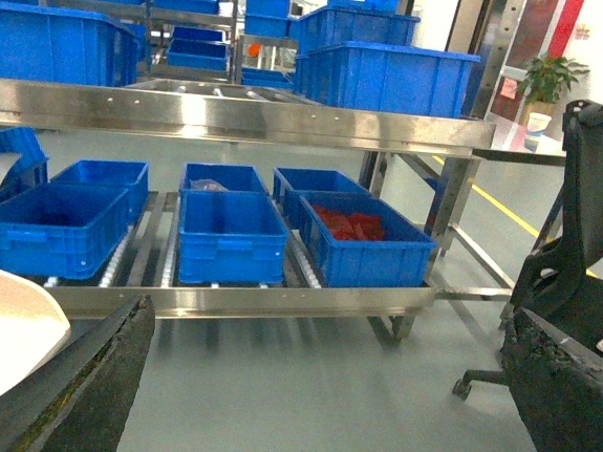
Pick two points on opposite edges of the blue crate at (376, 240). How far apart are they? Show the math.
Physical size ≈ 45.1 cm
Edges: (303, 240), (433, 240)
Size in the image = 433 − 303 = 130 px
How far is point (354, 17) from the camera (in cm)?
146.3
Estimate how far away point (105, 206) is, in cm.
157.7
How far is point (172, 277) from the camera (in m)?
1.319
